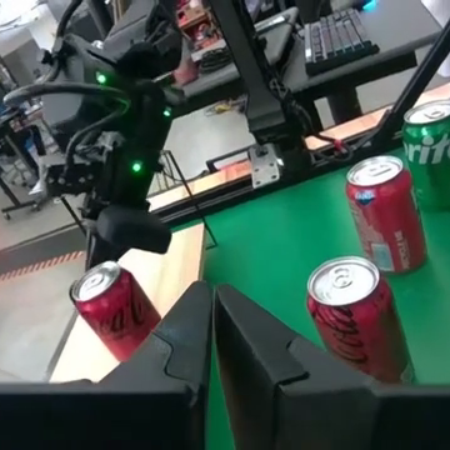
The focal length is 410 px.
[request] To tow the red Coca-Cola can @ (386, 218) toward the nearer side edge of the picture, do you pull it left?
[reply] no
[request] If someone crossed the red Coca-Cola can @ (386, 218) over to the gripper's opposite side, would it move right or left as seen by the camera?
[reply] left
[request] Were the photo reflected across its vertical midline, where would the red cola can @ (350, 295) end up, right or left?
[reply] left
